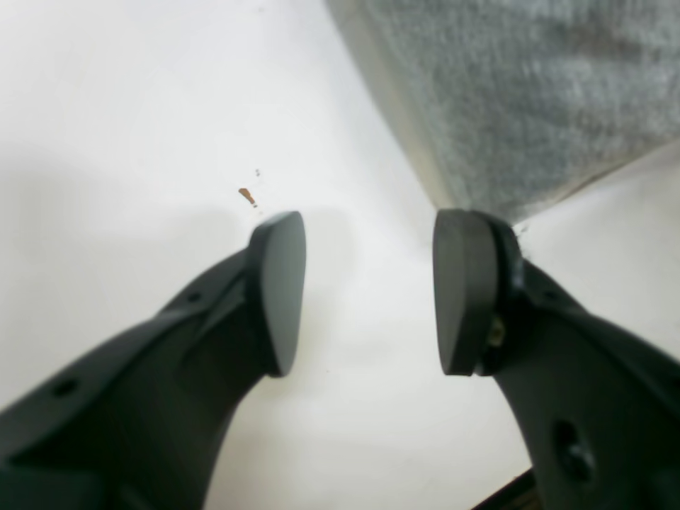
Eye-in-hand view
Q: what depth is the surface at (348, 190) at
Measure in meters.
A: ~0.173 m.
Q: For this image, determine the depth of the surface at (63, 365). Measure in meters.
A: ~0.204 m.
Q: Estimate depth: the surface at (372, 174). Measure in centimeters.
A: ~17.0 cm.
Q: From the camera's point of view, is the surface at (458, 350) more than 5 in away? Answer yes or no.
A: No.
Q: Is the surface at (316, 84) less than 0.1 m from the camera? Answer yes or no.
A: No.
